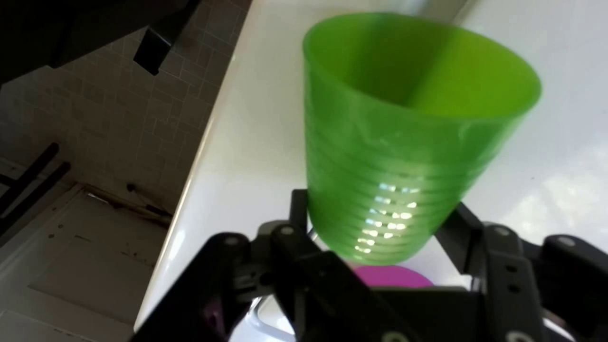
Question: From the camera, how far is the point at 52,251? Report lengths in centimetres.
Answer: ~132.1 centimetres

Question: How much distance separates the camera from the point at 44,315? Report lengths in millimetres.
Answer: ~1169 millimetres

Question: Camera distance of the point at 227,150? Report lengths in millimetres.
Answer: ~193 millimetres

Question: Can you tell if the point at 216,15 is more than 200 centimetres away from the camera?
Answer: No

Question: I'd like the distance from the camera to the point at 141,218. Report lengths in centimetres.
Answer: ~161.7 centimetres

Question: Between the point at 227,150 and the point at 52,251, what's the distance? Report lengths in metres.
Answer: ~1.487 metres

